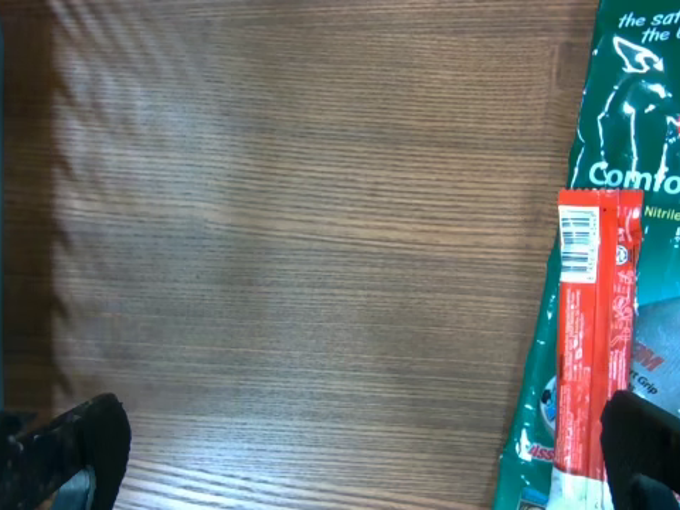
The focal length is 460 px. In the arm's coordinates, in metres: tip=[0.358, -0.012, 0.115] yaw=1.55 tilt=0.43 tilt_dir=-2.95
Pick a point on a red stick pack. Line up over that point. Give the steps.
Red stick pack: pixel (598, 211)
Going straight down, the gripper lands at: (390, 318)
Gap right in the image ~ 0.087 m
Gap up in the image ~ 0.050 m
Image right, in the arm's axes = (cos(yaw), sin(yaw)) = (cos(1.55), sin(1.55)) = (0.021, 1.000)
Image up, in the arm's axes = (-sin(yaw), cos(yaw)) = (-1.000, 0.021)
Move = gap right * image right + gap up * image up = 0.087 * (0.021, 1.000) + 0.050 * (-1.000, 0.021) = (-0.048, 0.088) m
Target = tip + move = (0.358, -0.012) + (-0.048, 0.088) = (0.310, 0.076) m
Distance to move = sqrt((-0.048)**2 + 0.088**2) = 0.100 m
Lined up before the move (within 0.02 m)? 0.100 >= 0.02, so no
